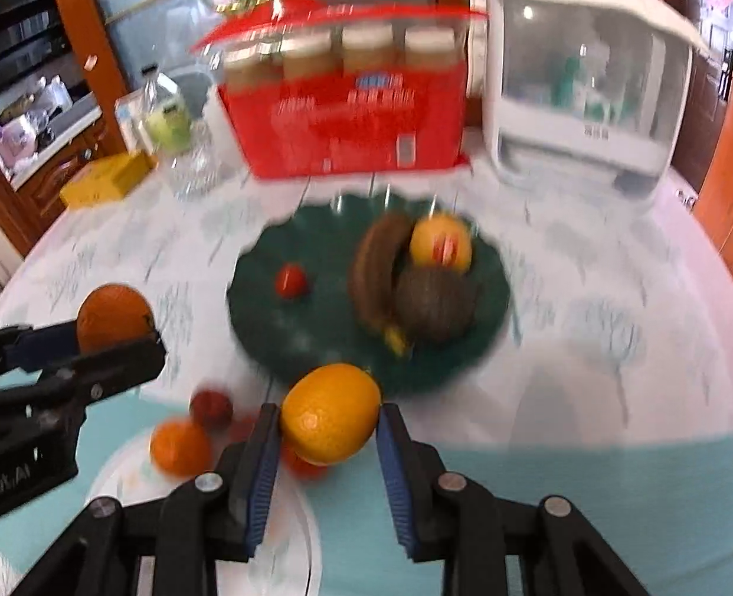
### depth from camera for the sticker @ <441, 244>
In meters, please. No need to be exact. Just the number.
0.29

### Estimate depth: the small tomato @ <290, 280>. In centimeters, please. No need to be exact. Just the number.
30

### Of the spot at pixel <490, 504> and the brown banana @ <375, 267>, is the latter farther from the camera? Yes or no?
yes

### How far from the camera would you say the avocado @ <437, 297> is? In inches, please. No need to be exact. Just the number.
9

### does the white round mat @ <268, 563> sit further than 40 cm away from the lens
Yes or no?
no

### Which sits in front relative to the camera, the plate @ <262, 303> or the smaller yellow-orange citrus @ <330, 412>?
smaller yellow-orange citrus

